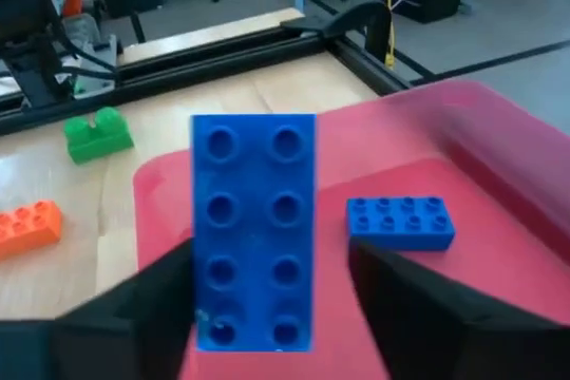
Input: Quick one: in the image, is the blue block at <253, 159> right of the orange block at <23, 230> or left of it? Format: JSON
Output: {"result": "right"}
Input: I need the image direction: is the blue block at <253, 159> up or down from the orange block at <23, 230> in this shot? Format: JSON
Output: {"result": "up"}
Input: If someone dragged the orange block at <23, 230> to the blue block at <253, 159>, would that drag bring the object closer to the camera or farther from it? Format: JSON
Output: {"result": "closer"}
